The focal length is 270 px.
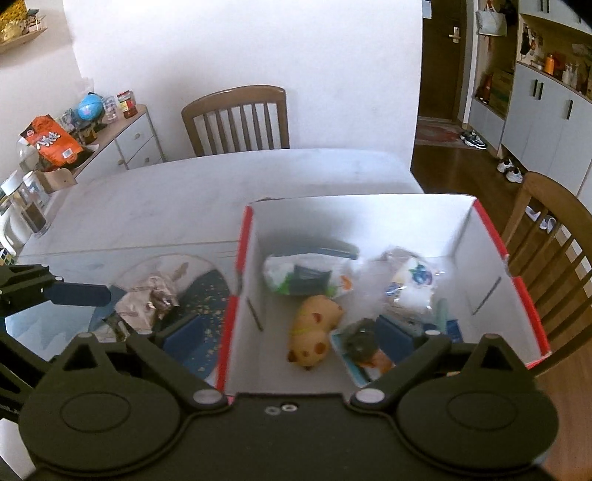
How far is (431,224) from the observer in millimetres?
292

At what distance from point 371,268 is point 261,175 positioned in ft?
0.97

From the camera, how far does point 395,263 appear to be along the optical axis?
0.30 m

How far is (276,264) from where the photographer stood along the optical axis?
27.4cm

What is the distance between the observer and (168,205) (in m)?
0.48

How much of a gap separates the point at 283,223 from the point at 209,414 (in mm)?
257

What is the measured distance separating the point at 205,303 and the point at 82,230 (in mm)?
404

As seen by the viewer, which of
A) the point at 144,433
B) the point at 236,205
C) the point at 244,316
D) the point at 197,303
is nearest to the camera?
the point at 144,433

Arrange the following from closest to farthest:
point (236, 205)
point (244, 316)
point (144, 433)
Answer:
point (144, 433), point (244, 316), point (236, 205)

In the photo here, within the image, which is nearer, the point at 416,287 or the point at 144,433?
the point at 144,433

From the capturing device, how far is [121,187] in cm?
56.3

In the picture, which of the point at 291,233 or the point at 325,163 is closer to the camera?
the point at 291,233

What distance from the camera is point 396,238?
30.9cm

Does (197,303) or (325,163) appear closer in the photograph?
(197,303)

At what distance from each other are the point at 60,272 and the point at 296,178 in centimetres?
51.0

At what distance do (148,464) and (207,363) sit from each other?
265 mm

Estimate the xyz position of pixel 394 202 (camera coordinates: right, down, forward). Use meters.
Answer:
(0.113, -0.056, 0.277)

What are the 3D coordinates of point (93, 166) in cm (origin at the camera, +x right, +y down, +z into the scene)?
(-68.1, -30.2, 70.4)

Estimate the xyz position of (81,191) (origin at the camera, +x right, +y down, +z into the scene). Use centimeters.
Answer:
(-62.2, -18.7, 60.3)

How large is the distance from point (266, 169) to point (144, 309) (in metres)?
0.36

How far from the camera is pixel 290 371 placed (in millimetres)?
257

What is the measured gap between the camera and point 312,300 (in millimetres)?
265

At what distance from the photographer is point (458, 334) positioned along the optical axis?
0.25 meters
